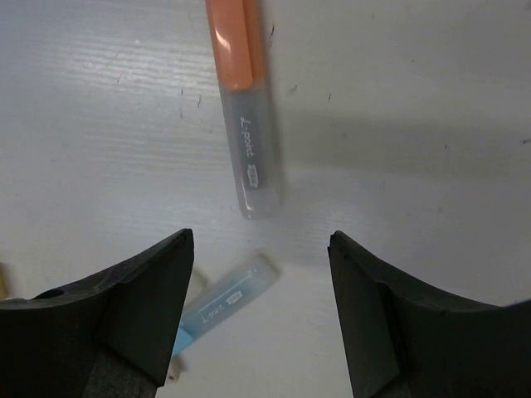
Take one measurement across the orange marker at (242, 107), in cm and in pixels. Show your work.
Physical size: about 2.3 cm
Endpoints: (223, 110), (267, 104)
Size in pixels = sqrt((267 - 223)^2 + (110 - 104)^2) = 44 px
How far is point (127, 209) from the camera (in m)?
0.208
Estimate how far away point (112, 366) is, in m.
0.077
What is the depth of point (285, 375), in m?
0.249
